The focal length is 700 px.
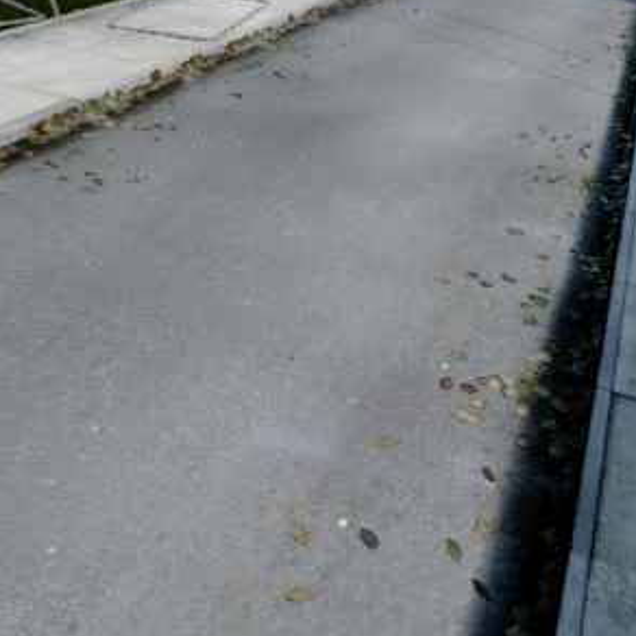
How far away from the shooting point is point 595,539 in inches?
174

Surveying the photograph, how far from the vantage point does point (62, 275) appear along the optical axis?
23.7 feet

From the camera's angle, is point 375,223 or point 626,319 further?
point 375,223

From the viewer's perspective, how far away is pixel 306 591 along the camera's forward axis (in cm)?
440

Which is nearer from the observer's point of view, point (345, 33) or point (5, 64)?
point (5, 64)

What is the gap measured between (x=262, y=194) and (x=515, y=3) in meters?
14.0

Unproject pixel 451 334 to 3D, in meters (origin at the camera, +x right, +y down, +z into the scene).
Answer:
(1.31, 0.16, 6.55)

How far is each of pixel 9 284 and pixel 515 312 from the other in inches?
190

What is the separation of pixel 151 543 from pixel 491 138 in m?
8.26

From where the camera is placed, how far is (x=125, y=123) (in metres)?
10.4

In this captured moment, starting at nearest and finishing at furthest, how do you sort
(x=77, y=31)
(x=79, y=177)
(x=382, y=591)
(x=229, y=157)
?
(x=382, y=591) → (x=79, y=177) → (x=229, y=157) → (x=77, y=31)

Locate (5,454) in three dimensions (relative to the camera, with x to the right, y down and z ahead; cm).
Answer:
(-214, 96, 535)

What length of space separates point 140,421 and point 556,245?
510cm

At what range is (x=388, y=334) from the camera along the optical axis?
6541mm

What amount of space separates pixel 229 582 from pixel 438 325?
3.20 metres

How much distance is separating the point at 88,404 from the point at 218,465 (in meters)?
1.23

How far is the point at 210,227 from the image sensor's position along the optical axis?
26.5 feet

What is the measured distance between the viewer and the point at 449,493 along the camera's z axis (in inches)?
197

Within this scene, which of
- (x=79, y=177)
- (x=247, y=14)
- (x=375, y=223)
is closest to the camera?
(x=375, y=223)

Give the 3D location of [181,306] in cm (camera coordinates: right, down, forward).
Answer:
(-121, -11, 685)

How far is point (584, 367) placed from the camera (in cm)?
616

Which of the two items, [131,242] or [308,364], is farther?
[131,242]

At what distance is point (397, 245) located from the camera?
311 inches
